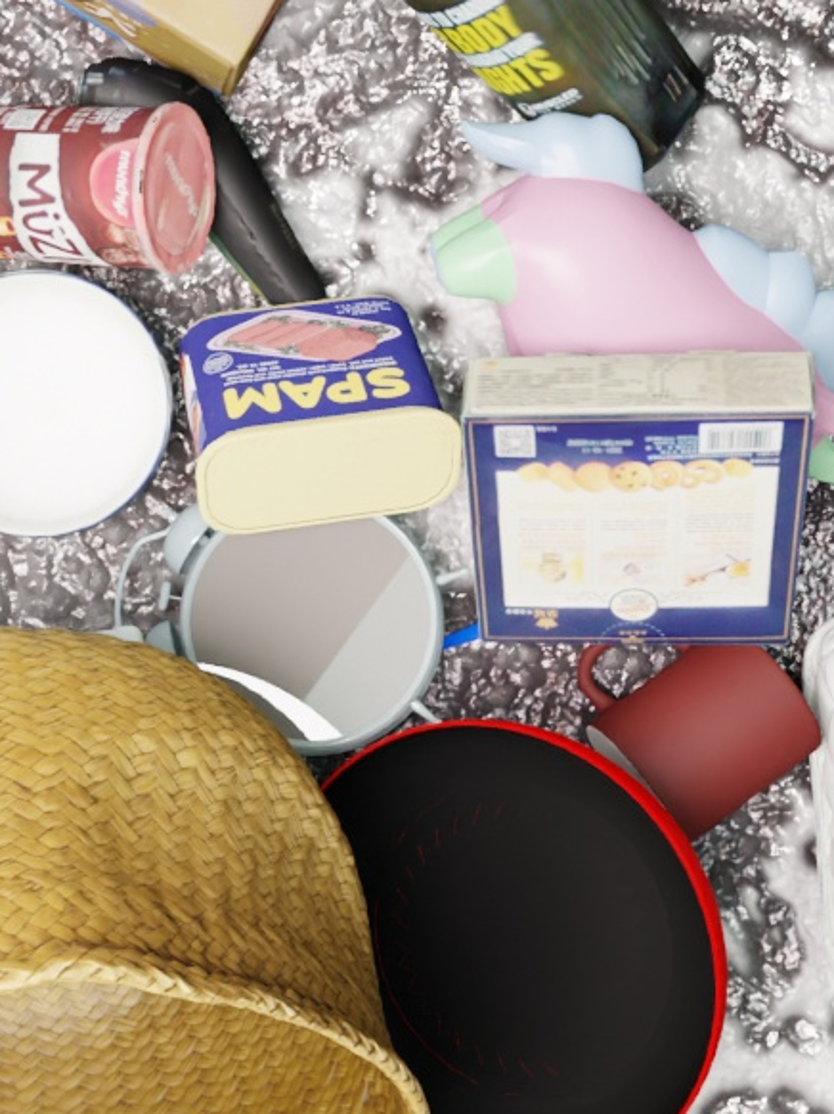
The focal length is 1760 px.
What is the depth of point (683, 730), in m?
0.802
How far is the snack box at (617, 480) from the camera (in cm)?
77.6
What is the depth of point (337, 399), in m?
0.763
